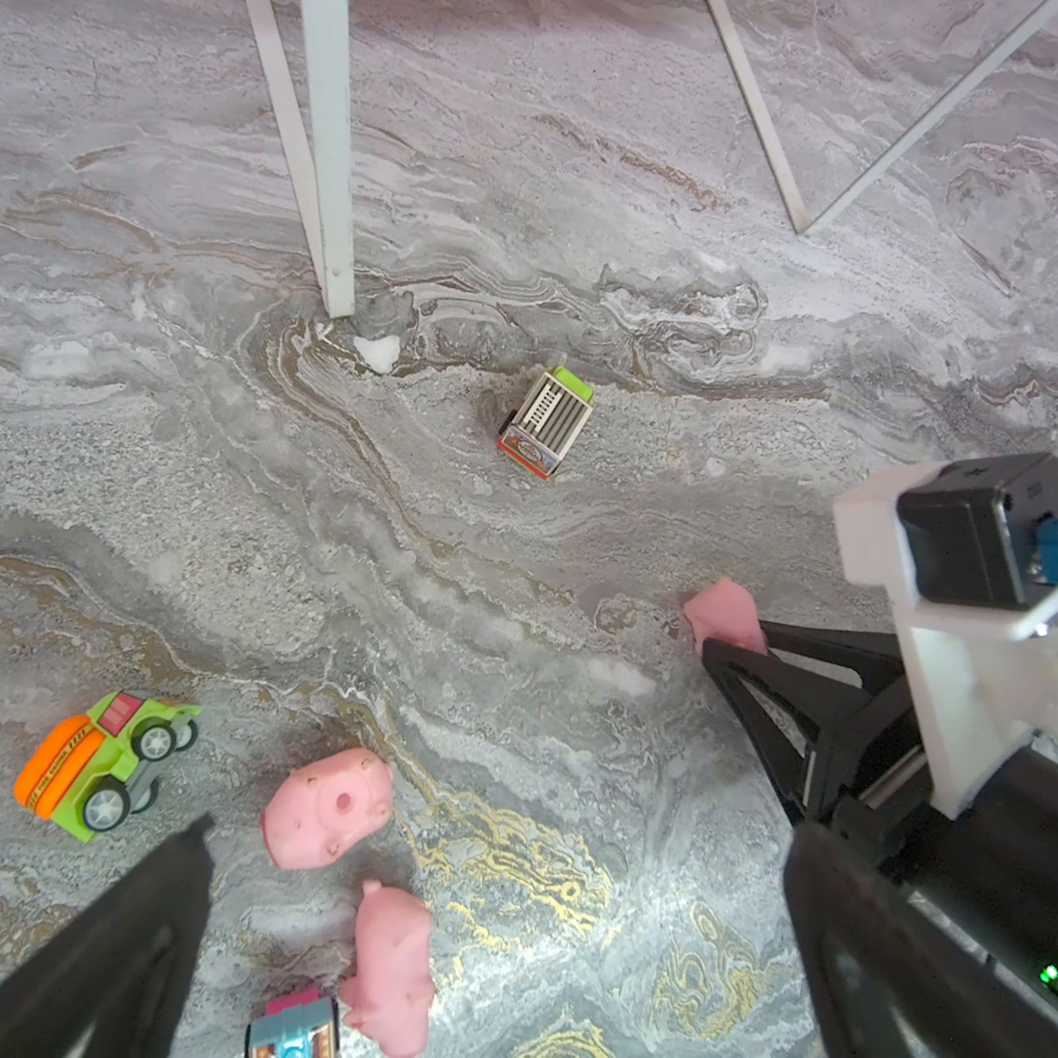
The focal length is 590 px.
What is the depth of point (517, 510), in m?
0.277
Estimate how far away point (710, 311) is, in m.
0.330
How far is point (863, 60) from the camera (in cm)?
41.2
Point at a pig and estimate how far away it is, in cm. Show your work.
Position in the image: (331, 806)
Edges: (298, 769), (353, 844)
Span in pixels = sqrt((353 - 298)^2 + (844 - 769)^2) = 93 px
Real span: about 3.1 cm
Depth = focal length * real span / span in pixels = 590 * 3.1 / 93 = 19.7 cm
